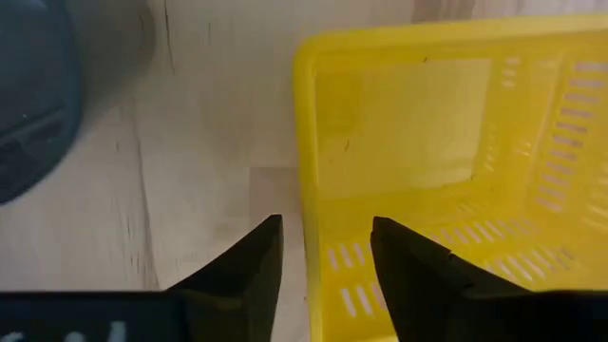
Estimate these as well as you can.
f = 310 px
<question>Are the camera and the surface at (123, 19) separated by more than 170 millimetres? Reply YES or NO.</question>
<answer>NO</answer>
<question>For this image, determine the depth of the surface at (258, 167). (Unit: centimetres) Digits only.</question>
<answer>15.0</answer>
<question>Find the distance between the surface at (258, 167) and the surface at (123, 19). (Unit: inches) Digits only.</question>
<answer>3.2</answer>
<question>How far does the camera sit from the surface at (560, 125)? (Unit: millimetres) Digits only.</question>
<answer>154</answer>
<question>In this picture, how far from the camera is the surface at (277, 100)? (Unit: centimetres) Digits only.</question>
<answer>13.8</answer>
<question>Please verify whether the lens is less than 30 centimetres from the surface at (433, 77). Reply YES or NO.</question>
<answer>YES</answer>
